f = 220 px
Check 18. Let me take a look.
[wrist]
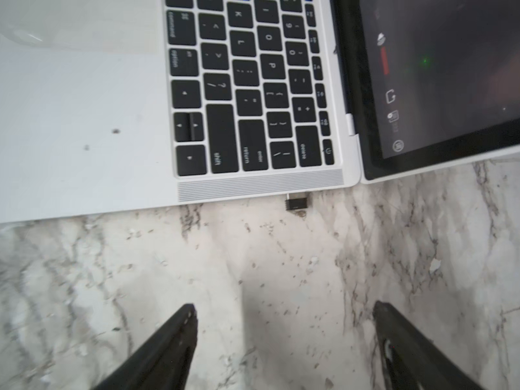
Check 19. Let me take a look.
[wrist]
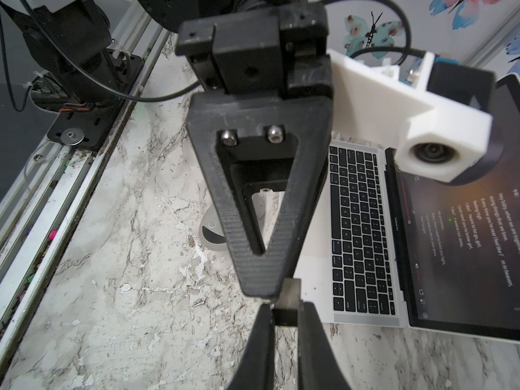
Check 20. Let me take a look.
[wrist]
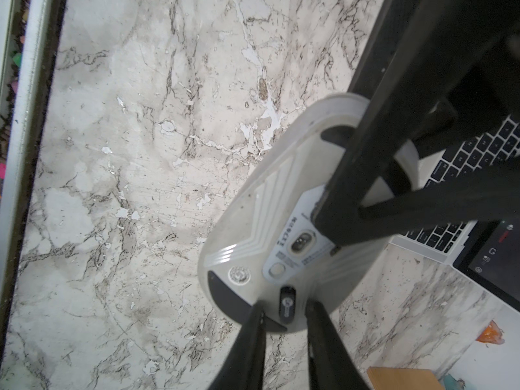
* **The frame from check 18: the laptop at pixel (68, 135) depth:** 0.125 metres
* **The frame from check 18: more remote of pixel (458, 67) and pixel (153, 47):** pixel (153, 47)
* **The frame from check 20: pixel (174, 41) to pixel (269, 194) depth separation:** 0.113 metres
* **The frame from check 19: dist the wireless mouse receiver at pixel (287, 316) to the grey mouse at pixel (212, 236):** 0.226 metres
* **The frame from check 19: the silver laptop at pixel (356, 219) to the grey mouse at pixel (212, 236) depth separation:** 0.065 metres
